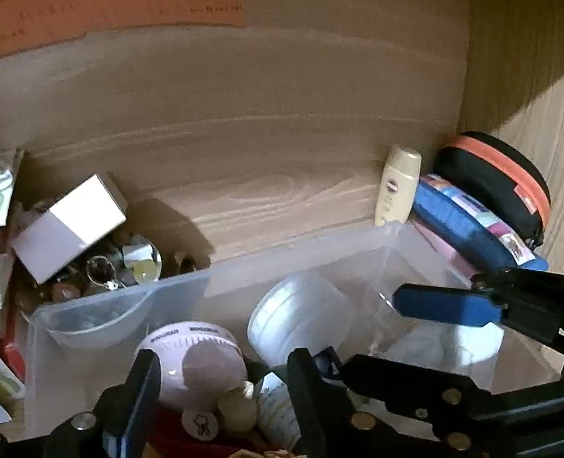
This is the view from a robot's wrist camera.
### What distance separates the pink round fan at (193,362) from the camera? (in inches) Format: JSON
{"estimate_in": 5.7}

### Which one is closer to the lens, the black-and-orange case at (497,178) or the white round jar at (302,313), in this image? Format: JSON
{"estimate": "white round jar"}

### Say the depth of the blue patchwork case at (475,227). (in inches) Format: JSON
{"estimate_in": 11.8}

### By how much does the camera's distance to the white box at (74,227) exceed its distance to the dark red pouch at (188,444)? (in inches) Format: JSON
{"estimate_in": 2.7}

### Camera-to-cream lotion bottle at (399,186) range? (in inches) Format: JSON
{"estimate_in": 13.6}

### How far is the surface at (156,152) from where the picture was taken? (in inches) Format: JSON
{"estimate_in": 9.6}

### what is distance between the white round jar at (302,313) and the pink round fan at (193,362)
(in inches) Format: JSON
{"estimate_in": 2.6}

### If you measured straight from the blue patchwork case at (475,227) to the black-and-orange case at (497,178) with a ruler, what would you get? (in inches) Format: JSON
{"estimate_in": 2.7}

